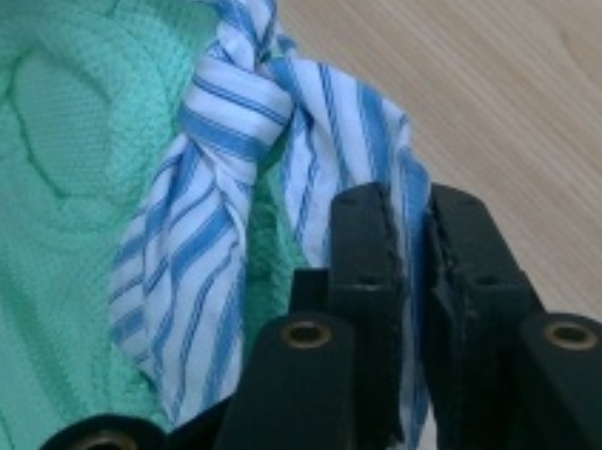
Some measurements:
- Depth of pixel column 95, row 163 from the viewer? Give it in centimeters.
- about 13.1 centimeters
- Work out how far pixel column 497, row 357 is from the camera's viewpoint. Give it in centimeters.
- about 7.4 centimeters
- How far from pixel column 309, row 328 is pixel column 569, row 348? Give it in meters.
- about 0.029 meters
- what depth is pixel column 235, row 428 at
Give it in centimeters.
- about 5.7 centimeters
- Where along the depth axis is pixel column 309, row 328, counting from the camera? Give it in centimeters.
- about 7.1 centimeters
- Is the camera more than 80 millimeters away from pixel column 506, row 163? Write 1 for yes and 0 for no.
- 1
